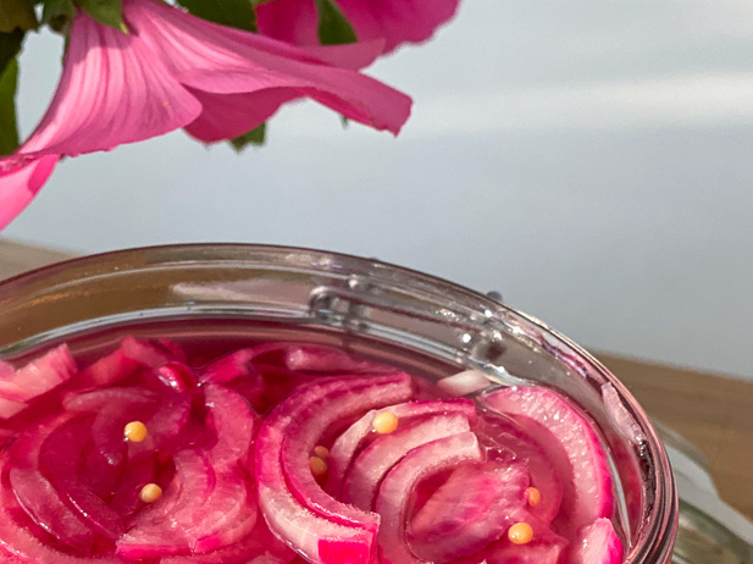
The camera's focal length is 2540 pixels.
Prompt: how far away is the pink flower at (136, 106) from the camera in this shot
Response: 34.7 cm

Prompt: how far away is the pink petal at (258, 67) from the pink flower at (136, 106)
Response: 1.8 cm

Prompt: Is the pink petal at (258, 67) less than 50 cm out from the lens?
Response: Yes

